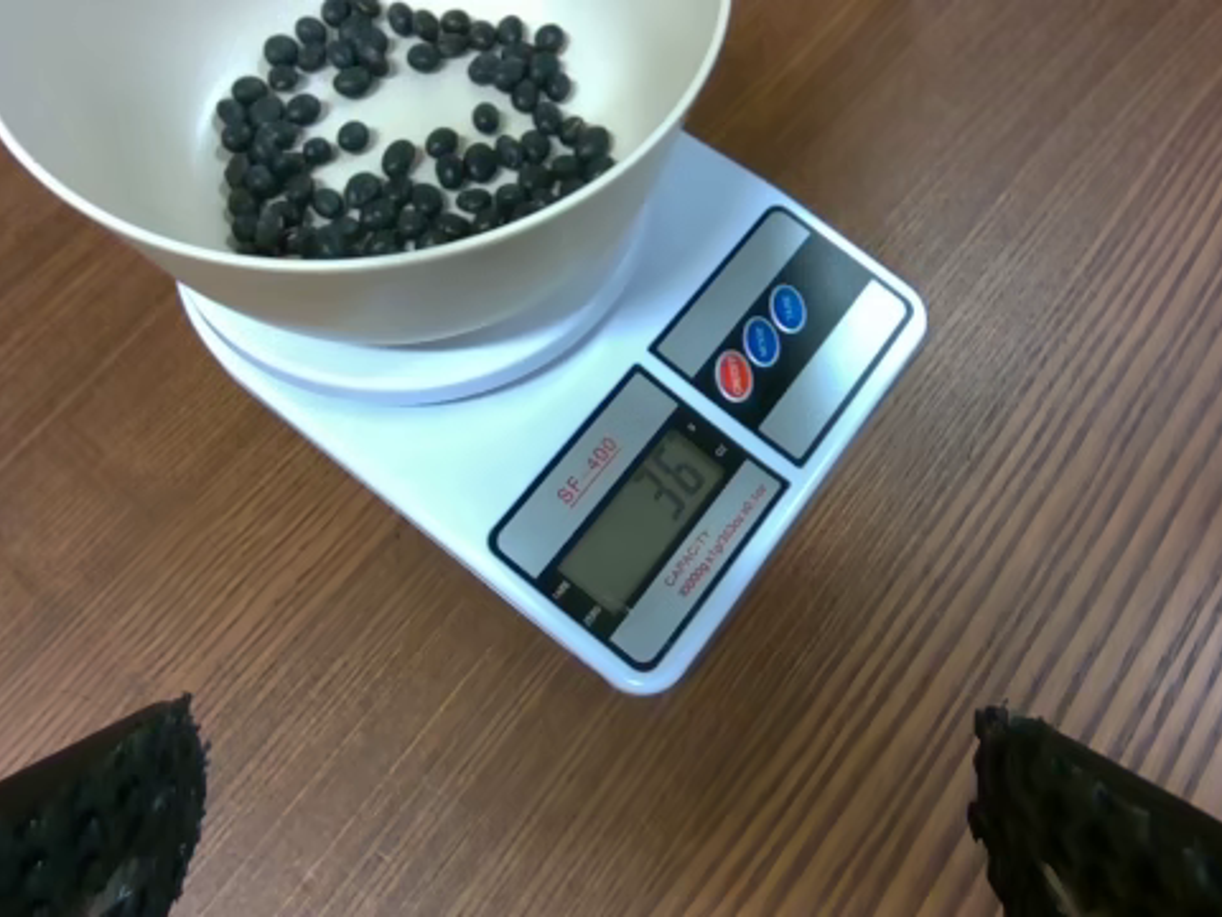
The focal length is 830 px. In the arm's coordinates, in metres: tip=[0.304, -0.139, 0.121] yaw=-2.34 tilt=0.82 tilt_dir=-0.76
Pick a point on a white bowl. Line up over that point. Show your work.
White bowl: pixel (103, 75)
Going straight down, the gripper lands at: (601, 768)
Offset right in the picture ≈ -0.129 m
Offset up in the picture ≈ 0.161 m
Picture right, in the arm's axes = (cos(yaw), sin(yaw)) = (cos(-2.34), sin(-2.34)) = (-0.696, -0.718)
Picture up, in the arm's axes = (-sin(yaw), cos(yaw)) = (0.718, -0.696)
Move = offset right × picture right + offset up × picture up = -0.129 × (-0.696, -0.718) + 0.161 × (0.718, -0.696) = (0.205, -0.019) m
Target = tip + move = (0.304, -0.139) + (0.205, -0.019) = (0.509, -0.158) m
Distance to move = √(0.205² + (-0.019)²) = 0.206 m
Lined up already (within 0.02 m)? 0.206 ≥ 0.02, so no
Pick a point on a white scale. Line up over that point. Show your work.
White scale: pixel (607, 441)
Going straight down, the gripper lands at: (601, 768)
Offset right in the picture ≈ 0.000 m
Offset up in the picture ≈ 0.085 m
Picture right, in the arm's axes = (cos(yaw), sin(yaw)) = (cos(-2.34), sin(-2.34)) = (-0.696, -0.718)
Picture up, in the arm's axes = (-sin(yaw), cos(yaw)) = (0.718, -0.696)
Move = offset right × picture right + offset up × picture up = 0.000 × (-0.696, -0.718) + 0.085 × (0.718, -0.696) = (0.061, -0.059) m
Target = tip + move = (0.304, -0.139) + (0.061, -0.059) = (0.365, -0.198) m
Distance to move = √(0.061² + (-0.059)²) = 0.085 m
Lined up already (within 0.02 m)? 0.085 ≥ 0.02, so no
